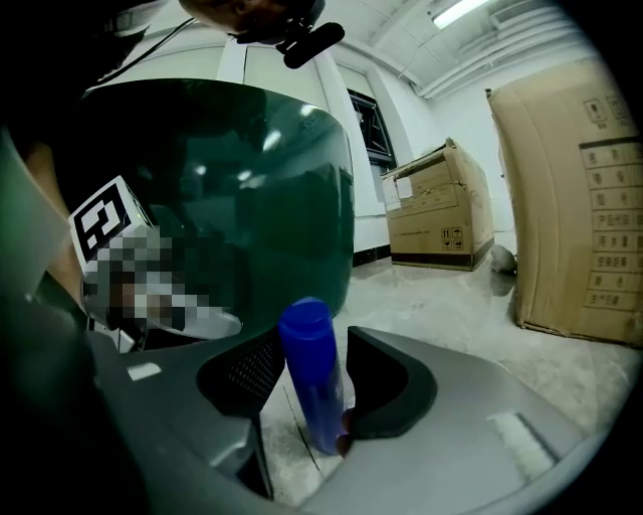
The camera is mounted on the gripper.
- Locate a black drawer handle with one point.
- not in view
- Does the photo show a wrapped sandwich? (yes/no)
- no
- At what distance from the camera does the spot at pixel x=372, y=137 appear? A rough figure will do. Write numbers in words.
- one hundred fifty-three centimetres
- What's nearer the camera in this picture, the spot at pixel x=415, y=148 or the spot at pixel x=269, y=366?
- the spot at pixel x=269, y=366
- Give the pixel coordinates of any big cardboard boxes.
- x=442, y=206
